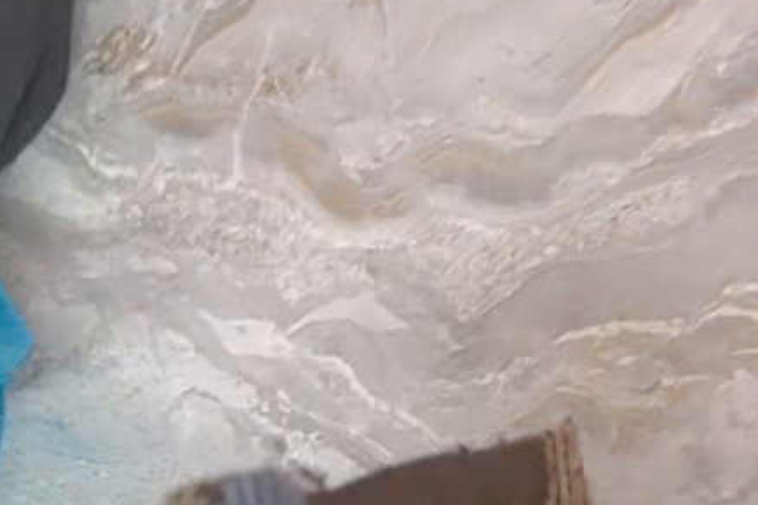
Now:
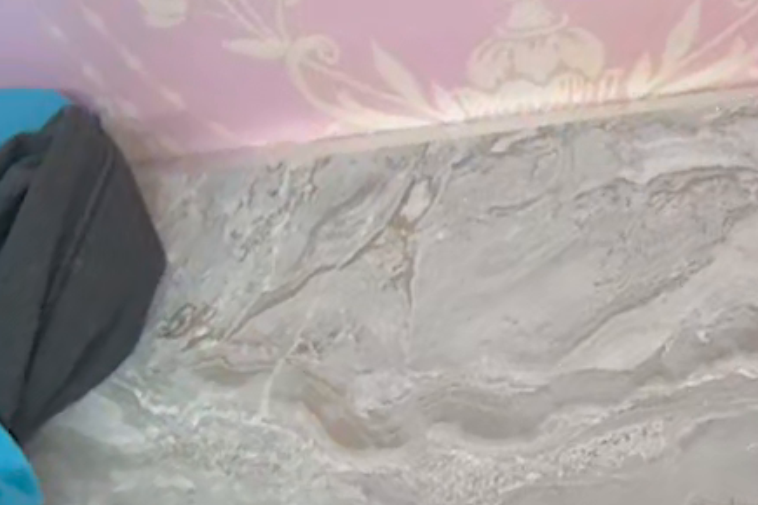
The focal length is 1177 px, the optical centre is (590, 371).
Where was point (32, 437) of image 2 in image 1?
out of view
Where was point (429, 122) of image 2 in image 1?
out of view
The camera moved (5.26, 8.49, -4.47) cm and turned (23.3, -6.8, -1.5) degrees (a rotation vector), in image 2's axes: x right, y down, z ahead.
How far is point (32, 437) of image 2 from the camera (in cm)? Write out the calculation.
Same point in image 1: out of view, so can't triangulate
Estimated depth ≈ 44.6 cm
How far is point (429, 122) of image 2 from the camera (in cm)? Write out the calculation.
Same point in image 1: out of view, so can't triangulate
Estimated depth ≈ 57.0 cm
